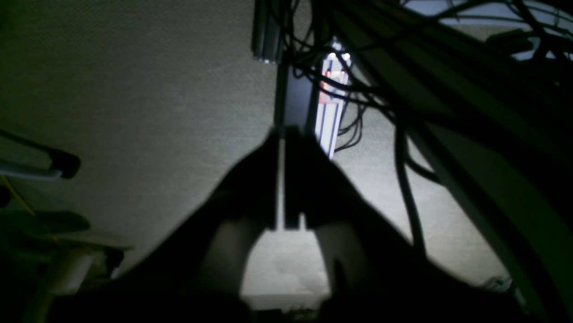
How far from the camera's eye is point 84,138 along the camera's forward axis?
685 mm

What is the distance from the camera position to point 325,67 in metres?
0.540

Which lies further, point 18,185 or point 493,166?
point 18,185

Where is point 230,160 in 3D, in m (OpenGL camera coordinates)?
(-0.188, 0.010, -0.757)

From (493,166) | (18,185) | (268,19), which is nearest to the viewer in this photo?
(493,166)

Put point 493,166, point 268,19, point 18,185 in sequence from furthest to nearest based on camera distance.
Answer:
point 18,185 → point 268,19 → point 493,166

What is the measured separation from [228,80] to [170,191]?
0.460 meters

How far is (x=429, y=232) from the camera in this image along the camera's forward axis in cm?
113.3

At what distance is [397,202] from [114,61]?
1009 mm

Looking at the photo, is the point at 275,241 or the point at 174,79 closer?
the point at 174,79

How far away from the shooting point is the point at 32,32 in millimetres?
523

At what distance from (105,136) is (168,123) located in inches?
7.60

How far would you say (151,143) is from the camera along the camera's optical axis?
0.703 m

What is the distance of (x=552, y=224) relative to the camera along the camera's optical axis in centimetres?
9.7

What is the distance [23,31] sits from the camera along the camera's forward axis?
521 mm

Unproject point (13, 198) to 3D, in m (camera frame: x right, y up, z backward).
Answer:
(-0.973, -0.121, -0.832)

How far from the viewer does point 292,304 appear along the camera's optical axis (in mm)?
1480

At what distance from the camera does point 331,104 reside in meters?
0.599

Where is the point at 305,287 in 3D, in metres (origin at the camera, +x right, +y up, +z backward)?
(0.080, -0.683, -1.347)

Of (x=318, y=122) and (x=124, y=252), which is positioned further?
(x=124, y=252)

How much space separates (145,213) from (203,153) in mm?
392

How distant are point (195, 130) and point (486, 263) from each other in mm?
1598

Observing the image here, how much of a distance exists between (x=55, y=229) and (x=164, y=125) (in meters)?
0.734
